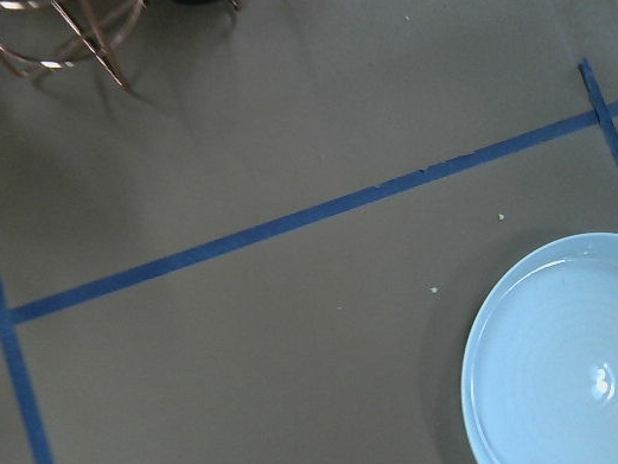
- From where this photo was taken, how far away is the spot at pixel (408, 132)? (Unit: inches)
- 12.5 inches.
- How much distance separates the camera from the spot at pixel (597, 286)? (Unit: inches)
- 12.9 inches.
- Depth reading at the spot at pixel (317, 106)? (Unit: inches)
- 12.1 inches.
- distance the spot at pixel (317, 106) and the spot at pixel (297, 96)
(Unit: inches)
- 0.5 inches.
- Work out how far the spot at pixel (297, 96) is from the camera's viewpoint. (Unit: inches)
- 12.1 inches.
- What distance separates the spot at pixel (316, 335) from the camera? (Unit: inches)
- 11.6 inches.
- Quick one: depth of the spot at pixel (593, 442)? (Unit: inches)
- 12.6 inches.
